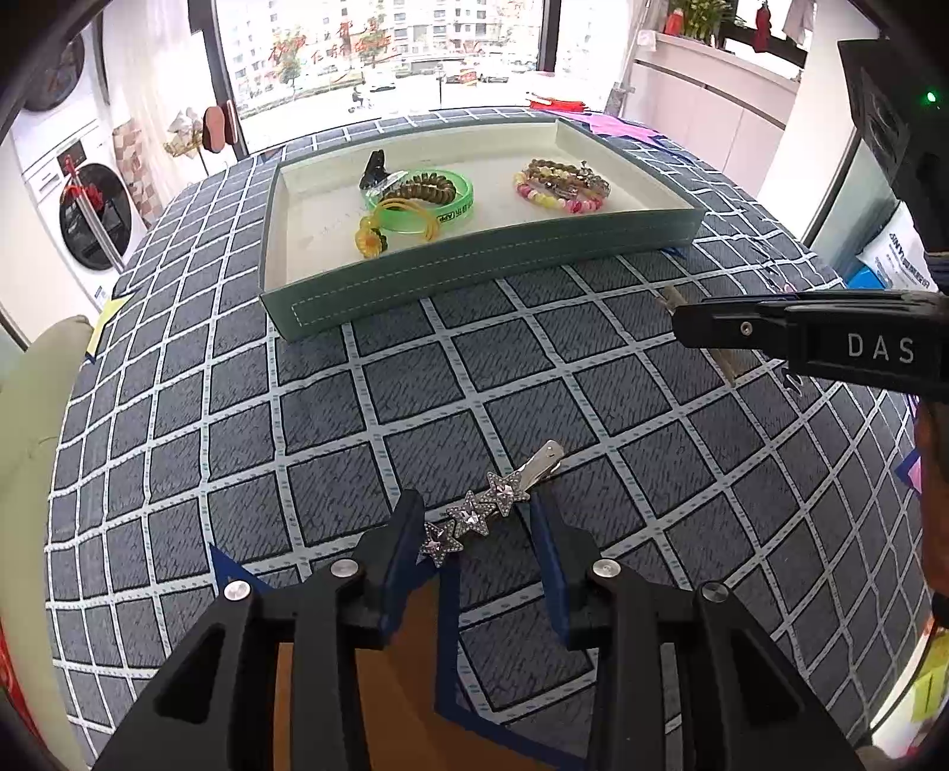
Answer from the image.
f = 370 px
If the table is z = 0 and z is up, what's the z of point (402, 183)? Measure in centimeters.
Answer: ~1.8cm
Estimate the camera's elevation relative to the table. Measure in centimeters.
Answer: ~13.0cm
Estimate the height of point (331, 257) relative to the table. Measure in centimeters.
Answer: ~0.0cm
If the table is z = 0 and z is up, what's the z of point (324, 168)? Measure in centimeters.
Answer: ~1.6cm
